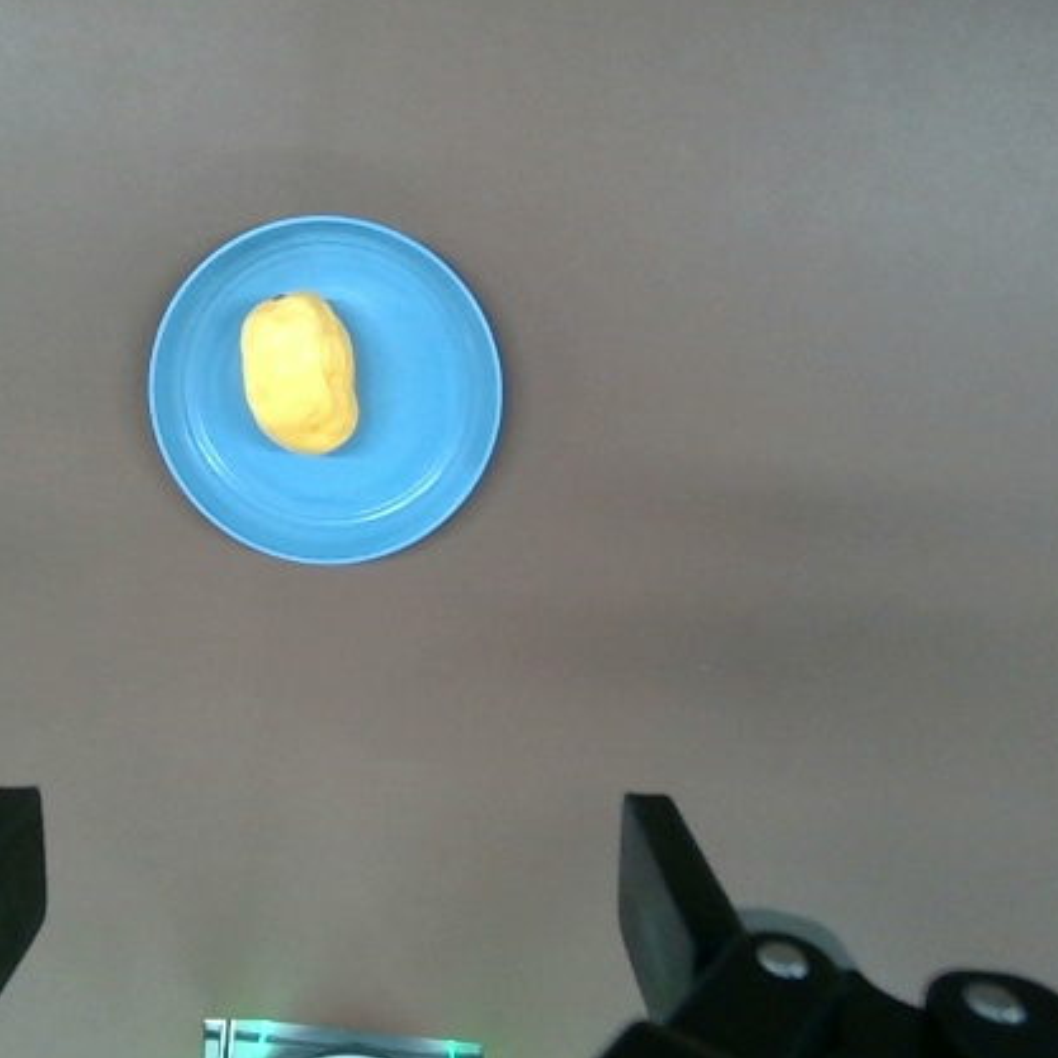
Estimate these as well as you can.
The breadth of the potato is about 6.2 cm.
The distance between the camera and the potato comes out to 52.5 cm.
